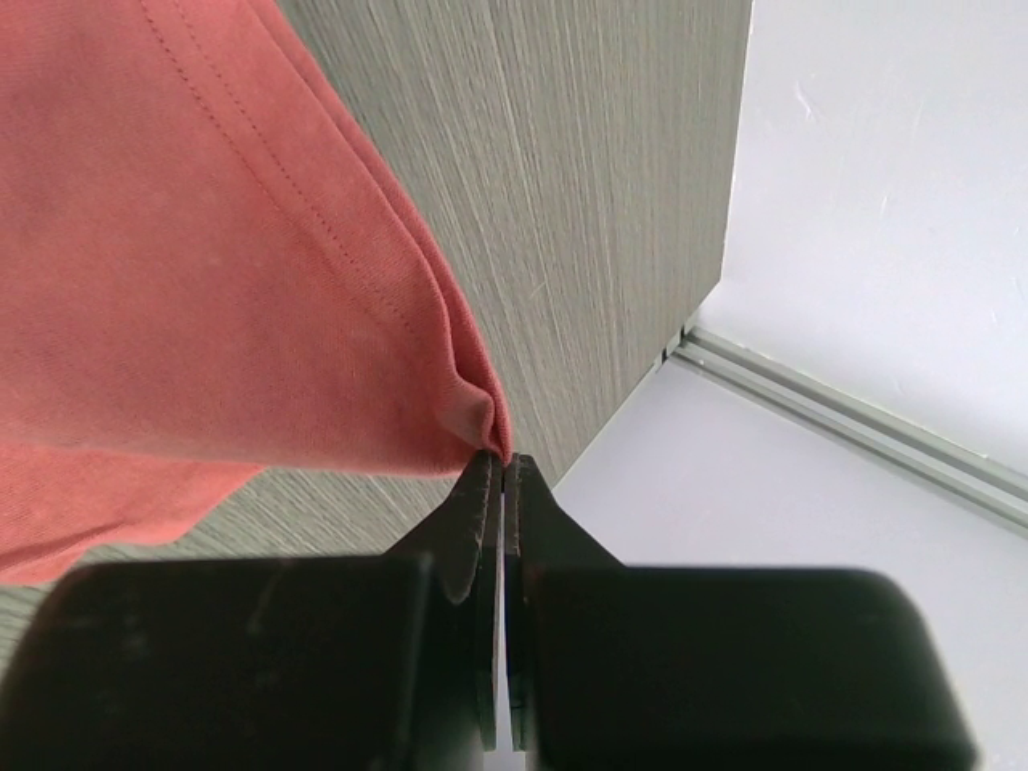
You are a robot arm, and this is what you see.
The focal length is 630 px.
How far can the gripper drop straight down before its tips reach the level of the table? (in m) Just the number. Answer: 0.096
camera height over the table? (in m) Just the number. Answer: 0.162
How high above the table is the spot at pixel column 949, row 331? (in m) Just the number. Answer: 0.165
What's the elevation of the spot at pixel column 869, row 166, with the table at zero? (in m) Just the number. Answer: 0.084
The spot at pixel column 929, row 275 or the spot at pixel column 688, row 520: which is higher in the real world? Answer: spot at pixel column 929, row 275
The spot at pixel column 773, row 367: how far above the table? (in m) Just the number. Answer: 0.060
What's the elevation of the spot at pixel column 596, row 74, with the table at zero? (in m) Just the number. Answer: 0.000
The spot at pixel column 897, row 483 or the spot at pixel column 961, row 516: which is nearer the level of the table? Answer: spot at pixel column 897, row 483
